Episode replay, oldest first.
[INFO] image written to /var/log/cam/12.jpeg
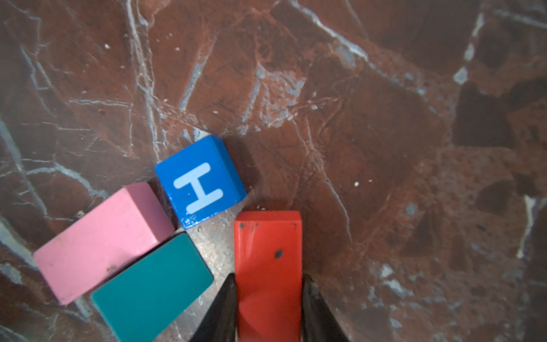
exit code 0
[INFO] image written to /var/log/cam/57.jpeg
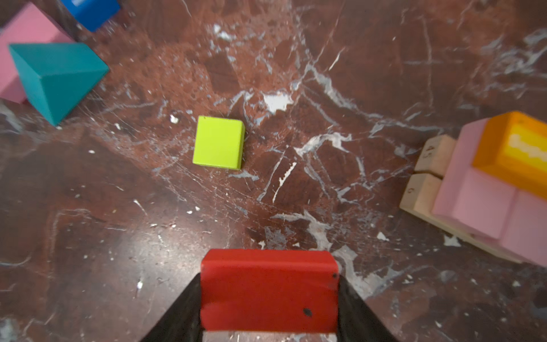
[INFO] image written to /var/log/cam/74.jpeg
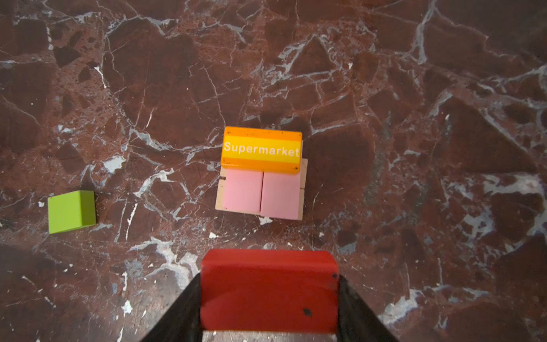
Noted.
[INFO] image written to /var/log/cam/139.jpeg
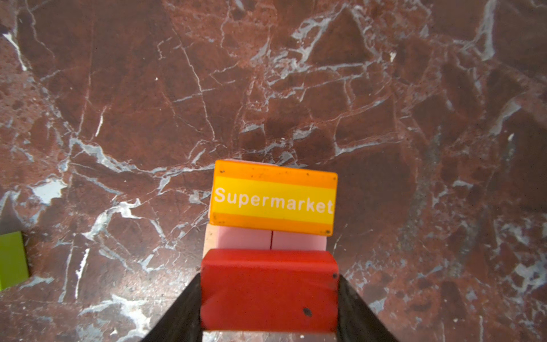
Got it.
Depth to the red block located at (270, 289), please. About 3.3 inches
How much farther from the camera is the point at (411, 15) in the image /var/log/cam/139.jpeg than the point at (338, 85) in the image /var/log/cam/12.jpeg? 1.9 inches
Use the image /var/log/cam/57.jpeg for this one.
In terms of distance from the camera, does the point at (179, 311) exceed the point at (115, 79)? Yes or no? No
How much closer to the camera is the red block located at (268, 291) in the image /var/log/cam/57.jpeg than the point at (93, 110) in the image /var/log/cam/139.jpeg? 1.9 inches
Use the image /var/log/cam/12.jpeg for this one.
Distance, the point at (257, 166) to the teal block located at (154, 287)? About 2.7 inches
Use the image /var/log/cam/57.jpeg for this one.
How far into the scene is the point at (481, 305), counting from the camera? About 5.3 inches
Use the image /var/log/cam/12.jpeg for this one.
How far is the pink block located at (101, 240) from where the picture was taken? About 3.5 inches
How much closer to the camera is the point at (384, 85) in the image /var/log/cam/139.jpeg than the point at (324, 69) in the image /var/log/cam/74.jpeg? 2.3 inches
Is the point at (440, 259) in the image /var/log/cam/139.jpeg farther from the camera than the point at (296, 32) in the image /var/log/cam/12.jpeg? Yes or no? Yes
